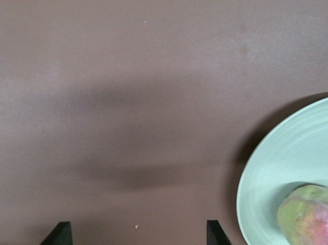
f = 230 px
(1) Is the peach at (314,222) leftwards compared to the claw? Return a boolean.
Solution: false
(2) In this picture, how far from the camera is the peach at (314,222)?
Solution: approx. 0.212 metres
